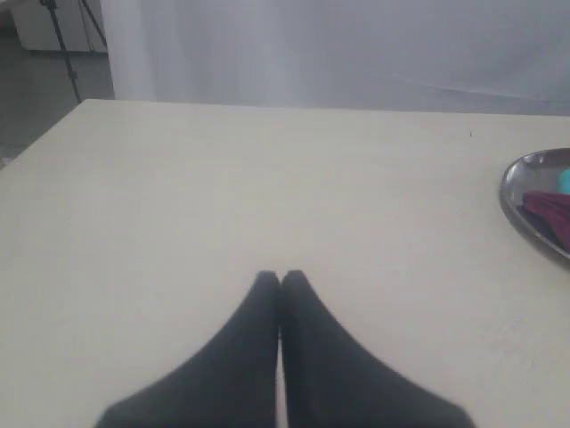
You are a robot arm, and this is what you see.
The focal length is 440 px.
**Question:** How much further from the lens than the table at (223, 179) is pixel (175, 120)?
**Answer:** Around 134 millimetres

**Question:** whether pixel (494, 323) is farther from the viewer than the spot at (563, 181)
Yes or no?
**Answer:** No

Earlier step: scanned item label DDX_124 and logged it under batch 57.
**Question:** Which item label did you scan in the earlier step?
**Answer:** The item label scanned was DDX_124.

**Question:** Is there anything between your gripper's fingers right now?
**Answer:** No, the gripper isn't holding anything.

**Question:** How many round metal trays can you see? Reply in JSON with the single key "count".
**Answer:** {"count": 1}

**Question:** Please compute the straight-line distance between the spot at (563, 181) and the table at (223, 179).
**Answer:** Around 370 millimetres

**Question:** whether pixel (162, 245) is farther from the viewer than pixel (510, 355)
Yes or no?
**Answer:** Yes

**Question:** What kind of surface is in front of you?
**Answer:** It is a pale, flat tabletop.

